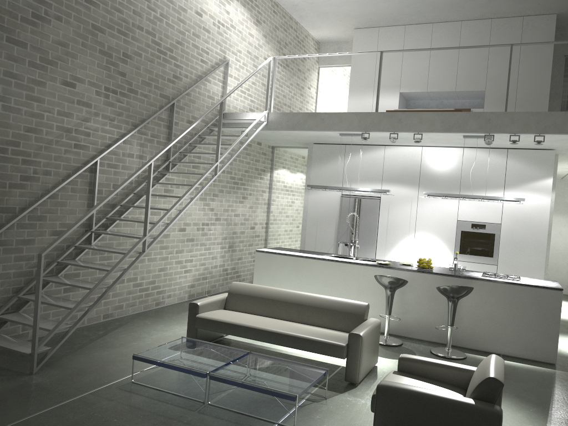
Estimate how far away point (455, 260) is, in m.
7.264
